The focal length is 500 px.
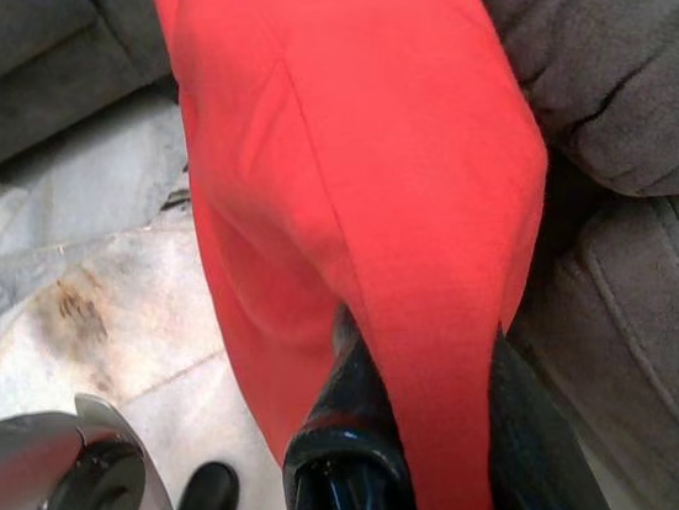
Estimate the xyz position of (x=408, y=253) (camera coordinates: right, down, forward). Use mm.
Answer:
(8, 0, 62)

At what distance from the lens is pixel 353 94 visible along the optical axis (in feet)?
0.28

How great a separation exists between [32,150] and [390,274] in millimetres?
1094

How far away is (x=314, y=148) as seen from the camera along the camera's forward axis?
0.08 meters

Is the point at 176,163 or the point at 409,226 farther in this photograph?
the point at 176,163

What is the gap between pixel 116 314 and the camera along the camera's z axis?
745 mm

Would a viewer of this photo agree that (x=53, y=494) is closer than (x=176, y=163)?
Yes

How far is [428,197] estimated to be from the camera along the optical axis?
66mm

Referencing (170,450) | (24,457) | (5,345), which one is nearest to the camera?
(24,457)

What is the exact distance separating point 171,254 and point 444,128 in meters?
0.75

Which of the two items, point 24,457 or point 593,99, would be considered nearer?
point 593,99

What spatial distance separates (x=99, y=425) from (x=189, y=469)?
1.159ft

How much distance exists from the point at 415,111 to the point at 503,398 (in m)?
0.05

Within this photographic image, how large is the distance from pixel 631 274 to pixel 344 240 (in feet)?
0.66

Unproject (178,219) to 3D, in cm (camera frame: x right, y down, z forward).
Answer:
(-26.0, -5.6, 80.0)

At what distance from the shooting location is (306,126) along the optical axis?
3.25 inches

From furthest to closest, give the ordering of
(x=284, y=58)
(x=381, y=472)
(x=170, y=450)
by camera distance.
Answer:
(x=170, y=450)
(x=284, y=58)
(x=381, y=472)

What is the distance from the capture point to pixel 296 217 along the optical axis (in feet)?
0.25

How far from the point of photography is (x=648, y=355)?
22.2 cm

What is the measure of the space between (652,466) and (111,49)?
83.4 centimetres

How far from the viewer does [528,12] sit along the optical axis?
0.15m

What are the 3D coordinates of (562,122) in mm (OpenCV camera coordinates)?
(77, -46, 174)

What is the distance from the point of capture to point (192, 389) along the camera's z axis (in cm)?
66.8
